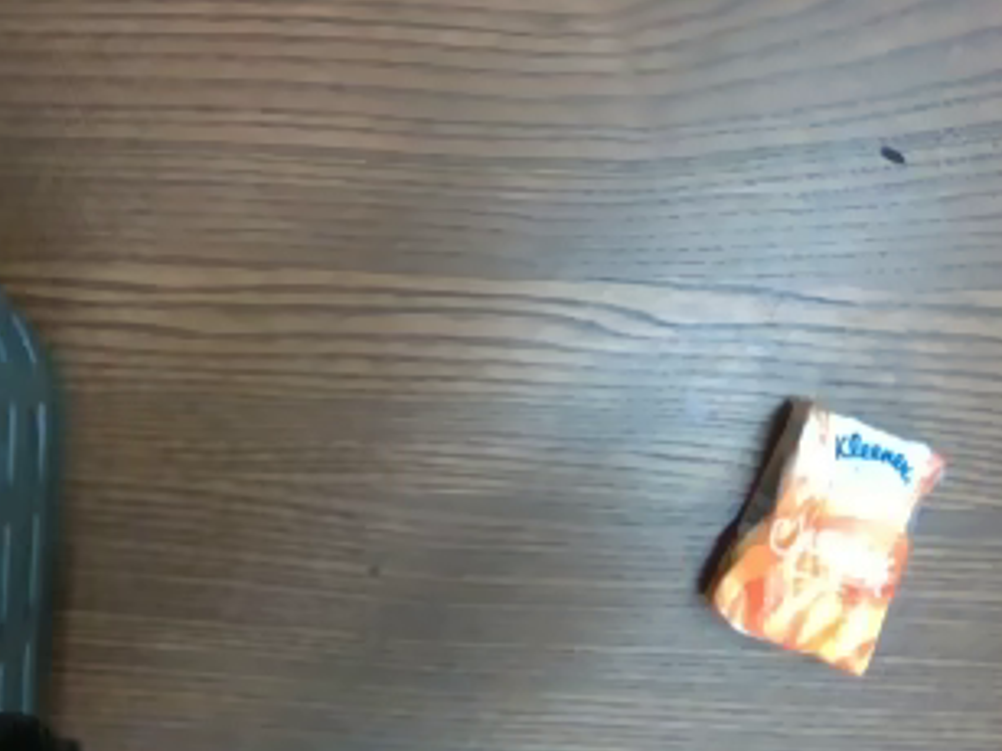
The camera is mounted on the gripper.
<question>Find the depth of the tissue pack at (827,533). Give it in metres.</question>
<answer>That's 0.323 m.</answer>
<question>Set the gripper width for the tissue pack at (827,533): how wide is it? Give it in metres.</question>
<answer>Approximately 0.052 m.</answer>
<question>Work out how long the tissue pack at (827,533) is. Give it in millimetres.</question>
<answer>Maybe 74 mm.</answer>
